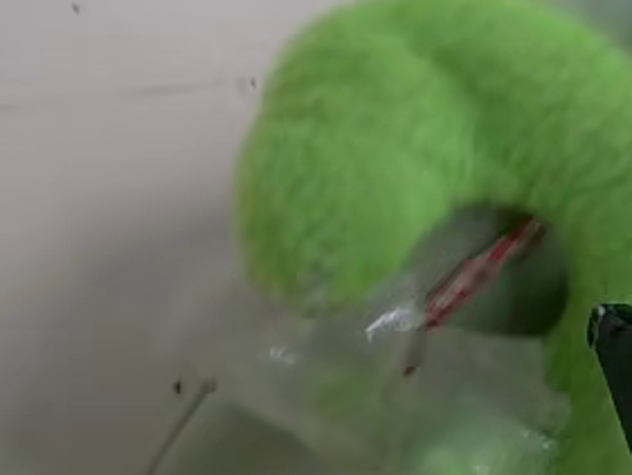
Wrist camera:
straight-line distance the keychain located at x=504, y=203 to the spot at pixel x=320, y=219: 29 mm
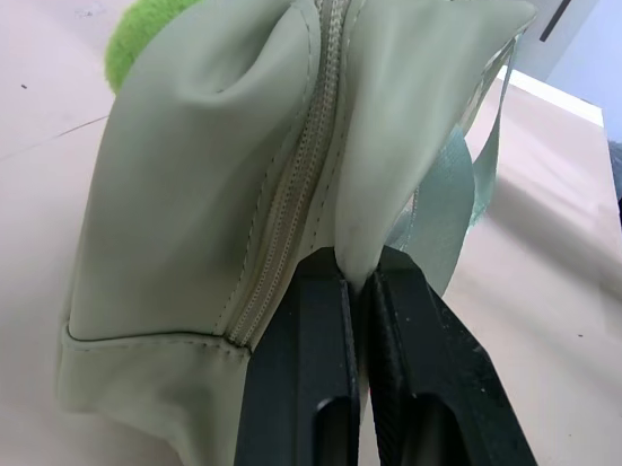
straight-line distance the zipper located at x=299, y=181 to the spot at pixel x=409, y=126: 27 mm
